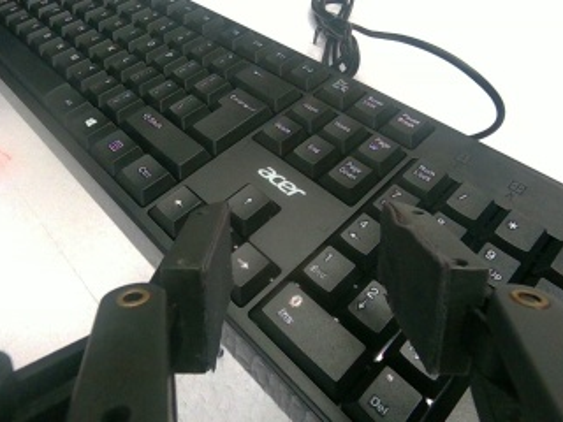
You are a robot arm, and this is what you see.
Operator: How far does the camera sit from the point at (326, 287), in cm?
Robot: About 12.5cm
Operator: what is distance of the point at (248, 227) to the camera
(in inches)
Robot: About 5.6in
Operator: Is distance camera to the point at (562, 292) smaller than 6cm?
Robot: No
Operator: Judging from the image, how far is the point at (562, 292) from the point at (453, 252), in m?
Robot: About 0.079m
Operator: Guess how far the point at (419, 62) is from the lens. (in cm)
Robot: About 24.2cm
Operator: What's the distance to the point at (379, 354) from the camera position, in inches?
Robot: About 4.5in
